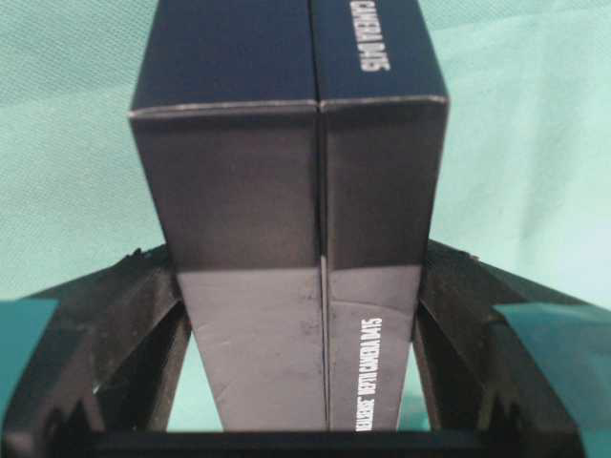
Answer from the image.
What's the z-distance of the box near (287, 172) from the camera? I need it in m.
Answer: 0.107 m.
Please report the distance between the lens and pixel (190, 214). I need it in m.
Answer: 0.113 m.
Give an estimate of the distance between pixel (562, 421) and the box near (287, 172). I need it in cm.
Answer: 5.8 cm.
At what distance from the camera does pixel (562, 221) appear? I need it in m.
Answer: 0.295 m.
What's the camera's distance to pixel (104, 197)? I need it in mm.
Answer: 234 mm.
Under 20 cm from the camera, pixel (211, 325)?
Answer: Yes.
